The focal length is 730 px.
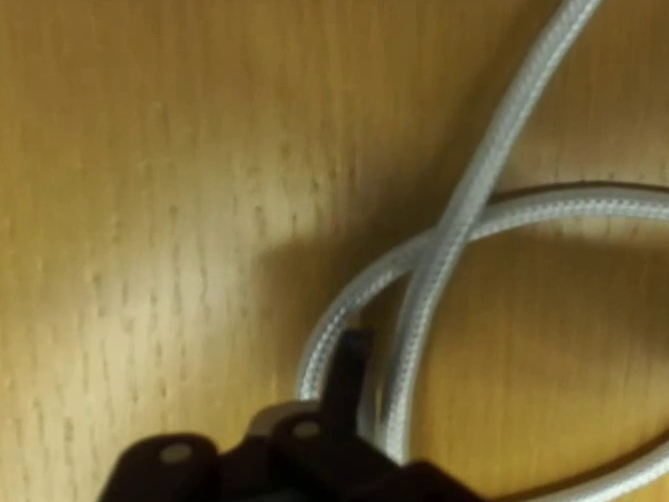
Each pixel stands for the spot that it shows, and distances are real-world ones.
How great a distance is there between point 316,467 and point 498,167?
0.08 metres

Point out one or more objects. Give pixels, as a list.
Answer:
- white ropes (449,240)

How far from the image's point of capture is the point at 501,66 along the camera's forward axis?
14.9 centimetres

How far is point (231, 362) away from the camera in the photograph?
0.17m

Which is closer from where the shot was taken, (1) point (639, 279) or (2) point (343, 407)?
(2) point (343, 407)

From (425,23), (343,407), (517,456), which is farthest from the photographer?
(517,456)

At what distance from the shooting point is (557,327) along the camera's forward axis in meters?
0.16

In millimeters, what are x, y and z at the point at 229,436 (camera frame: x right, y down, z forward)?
(-24, 43, 174)

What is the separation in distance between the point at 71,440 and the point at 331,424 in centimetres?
8.5

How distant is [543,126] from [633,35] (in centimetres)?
2.6

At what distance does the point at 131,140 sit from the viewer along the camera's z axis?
158 millimetres

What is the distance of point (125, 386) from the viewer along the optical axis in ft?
0.56

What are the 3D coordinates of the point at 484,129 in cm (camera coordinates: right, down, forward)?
(3.2, -2.6, 15.2)

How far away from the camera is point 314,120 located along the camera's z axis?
0.15m

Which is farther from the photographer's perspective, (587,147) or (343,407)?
(587,147)

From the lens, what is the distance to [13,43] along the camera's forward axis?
0.15 m

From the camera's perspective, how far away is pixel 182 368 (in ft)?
0.56

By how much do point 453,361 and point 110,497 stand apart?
0.281 feet
